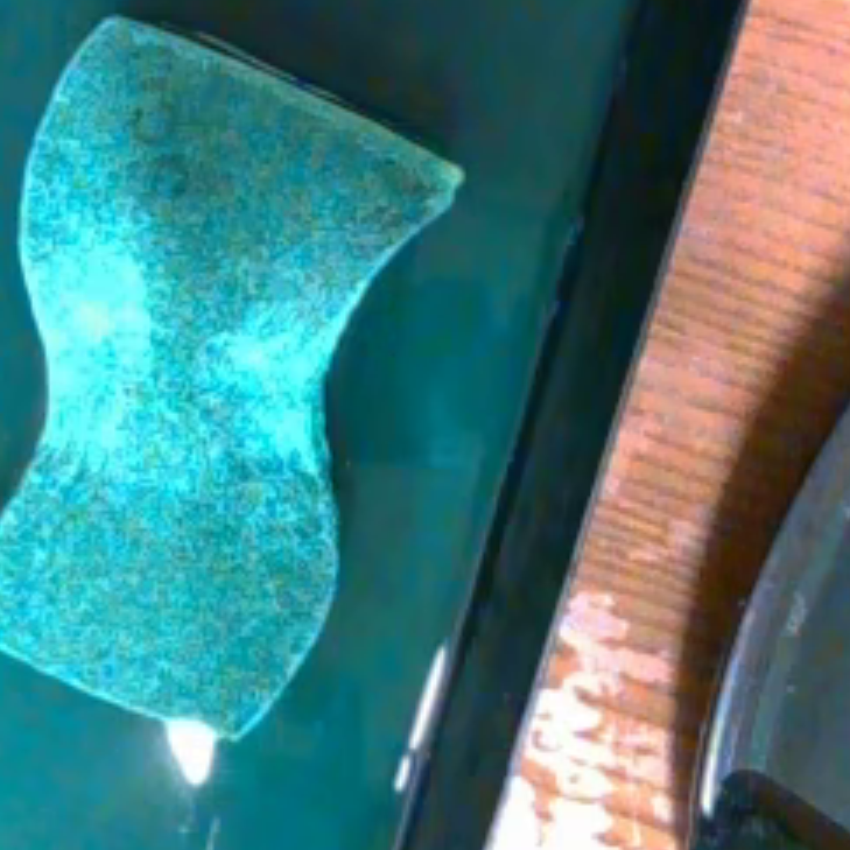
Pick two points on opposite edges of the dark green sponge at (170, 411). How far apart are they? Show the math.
True span ≈ 12.7 cm
Endpoints: (84, 692), (274, 73)
Span in the image = √((274 − 84)² + (692 − 73)²) = 648 px
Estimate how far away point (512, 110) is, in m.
0.213
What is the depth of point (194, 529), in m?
0.224
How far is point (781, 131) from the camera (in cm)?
21.5
